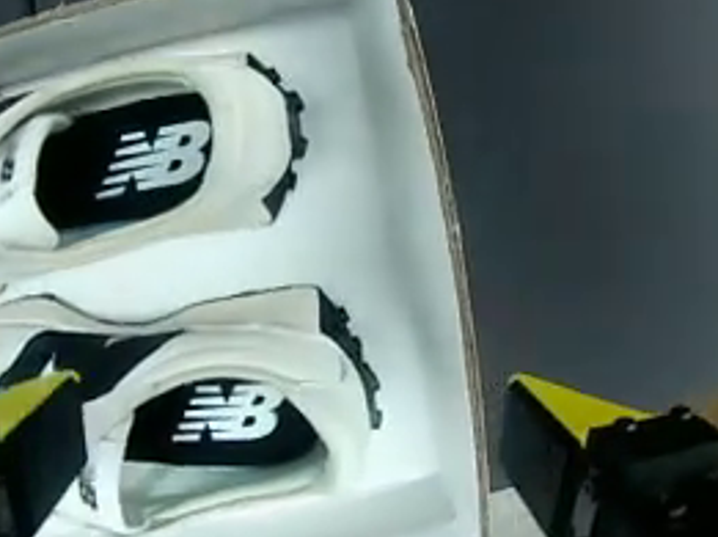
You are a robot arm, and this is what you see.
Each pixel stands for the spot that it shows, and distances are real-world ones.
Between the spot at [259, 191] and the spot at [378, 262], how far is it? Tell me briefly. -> Estimated: 0.111 m.
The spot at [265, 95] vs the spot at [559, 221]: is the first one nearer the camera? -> yep
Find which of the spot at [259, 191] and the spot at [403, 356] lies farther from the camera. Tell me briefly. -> the spot at [403, 356]
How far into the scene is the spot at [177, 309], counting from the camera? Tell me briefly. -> 0.313 m.
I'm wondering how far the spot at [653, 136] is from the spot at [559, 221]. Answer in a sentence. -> I'd say 0.092 m.
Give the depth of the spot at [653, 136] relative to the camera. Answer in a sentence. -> I'd say 0.345 m.
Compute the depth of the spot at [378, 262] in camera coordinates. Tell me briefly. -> Estimated at 0.323 m.
